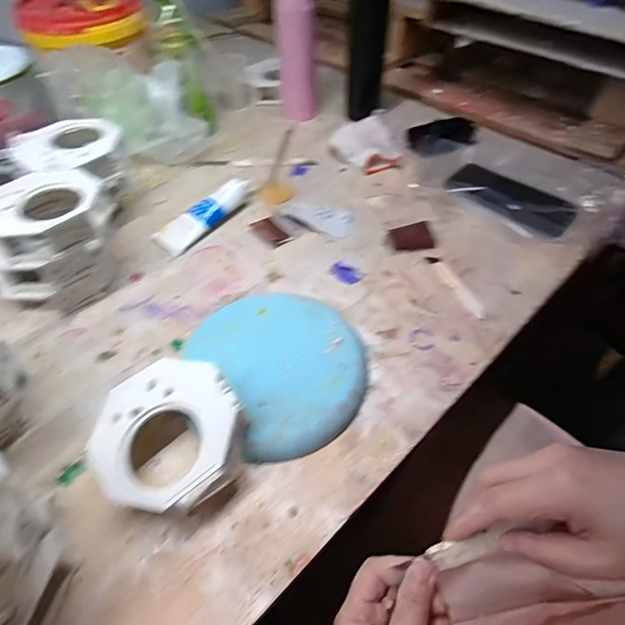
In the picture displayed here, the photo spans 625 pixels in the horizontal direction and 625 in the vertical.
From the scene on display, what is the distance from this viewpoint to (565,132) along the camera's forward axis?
71.5 cm

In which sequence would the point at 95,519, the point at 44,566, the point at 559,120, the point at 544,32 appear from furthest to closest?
the point at 559,120, the point at 544,32, the point at 95,519, the point at 44,566

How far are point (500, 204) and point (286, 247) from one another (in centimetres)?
28.1

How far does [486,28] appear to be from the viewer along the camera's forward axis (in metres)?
0.723

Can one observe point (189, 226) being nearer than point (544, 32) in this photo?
Yes

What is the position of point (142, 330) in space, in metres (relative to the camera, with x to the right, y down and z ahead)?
(-0.185, 0.019, 0.452)

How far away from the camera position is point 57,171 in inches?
18.12

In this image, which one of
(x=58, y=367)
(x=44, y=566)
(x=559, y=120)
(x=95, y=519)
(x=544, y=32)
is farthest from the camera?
(x=559, y=120)

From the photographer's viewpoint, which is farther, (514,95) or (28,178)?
(514,95)

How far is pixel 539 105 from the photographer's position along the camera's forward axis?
80.0cm

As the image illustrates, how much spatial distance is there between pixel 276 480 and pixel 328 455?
4.8cm

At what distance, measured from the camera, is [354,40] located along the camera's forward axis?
26.28 inches

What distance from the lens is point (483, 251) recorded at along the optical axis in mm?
518

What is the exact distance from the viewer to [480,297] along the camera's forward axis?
46.9 centimetres

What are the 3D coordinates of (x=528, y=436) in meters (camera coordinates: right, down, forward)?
(0.237, 0.137, 0.456)

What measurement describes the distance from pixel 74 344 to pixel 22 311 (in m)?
0.090

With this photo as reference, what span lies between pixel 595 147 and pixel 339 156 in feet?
1.346

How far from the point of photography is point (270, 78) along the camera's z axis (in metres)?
0.794

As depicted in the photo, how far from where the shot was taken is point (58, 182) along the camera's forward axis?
0.445m

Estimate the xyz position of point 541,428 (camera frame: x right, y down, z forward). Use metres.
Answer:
(0.255, 0.129, 0.462)

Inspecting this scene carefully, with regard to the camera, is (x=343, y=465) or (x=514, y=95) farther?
(x=514, y=95)

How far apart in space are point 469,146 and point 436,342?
14.85 inches
